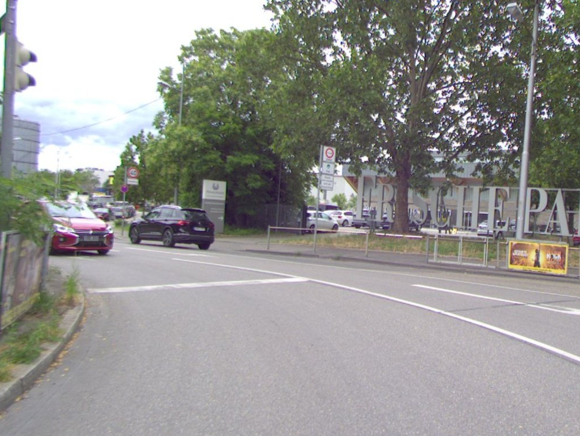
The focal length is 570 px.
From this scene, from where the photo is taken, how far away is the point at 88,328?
7098 mm

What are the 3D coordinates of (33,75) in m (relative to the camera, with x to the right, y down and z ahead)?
(-3.06, -1.66, 7.47)

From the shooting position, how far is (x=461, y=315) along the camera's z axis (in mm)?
7863

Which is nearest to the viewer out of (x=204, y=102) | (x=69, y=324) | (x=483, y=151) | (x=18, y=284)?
(x=18, y=284)

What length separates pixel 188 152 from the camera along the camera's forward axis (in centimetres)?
3442

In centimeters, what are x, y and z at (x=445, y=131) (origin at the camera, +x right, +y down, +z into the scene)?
(683, -368, 2439)

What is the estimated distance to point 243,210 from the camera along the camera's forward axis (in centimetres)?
3735

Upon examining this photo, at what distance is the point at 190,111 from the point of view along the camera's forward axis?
141 ft

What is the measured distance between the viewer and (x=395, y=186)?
31931mm

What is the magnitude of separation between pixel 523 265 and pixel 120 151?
3773 centimetres

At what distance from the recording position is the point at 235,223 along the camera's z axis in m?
39.1

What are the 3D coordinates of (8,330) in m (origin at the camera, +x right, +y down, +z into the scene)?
(-2.78, 1.09, 6.19)

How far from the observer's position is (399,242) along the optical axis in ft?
81.6

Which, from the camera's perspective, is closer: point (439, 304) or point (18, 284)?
point (18, 284)

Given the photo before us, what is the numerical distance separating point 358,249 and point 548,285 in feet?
38.1

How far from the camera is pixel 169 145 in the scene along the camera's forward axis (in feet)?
113

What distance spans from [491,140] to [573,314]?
75.6ft

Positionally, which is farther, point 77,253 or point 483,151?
point 483,151

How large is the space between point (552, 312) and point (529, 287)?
380 centimetres

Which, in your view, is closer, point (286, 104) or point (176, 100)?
point (286, 104)

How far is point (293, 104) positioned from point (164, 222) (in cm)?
755

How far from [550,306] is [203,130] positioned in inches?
1143

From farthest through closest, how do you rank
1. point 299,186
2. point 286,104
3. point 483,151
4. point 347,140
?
1. point 299,186
2. point 483,151
3. point 286,104
4. point 347,140
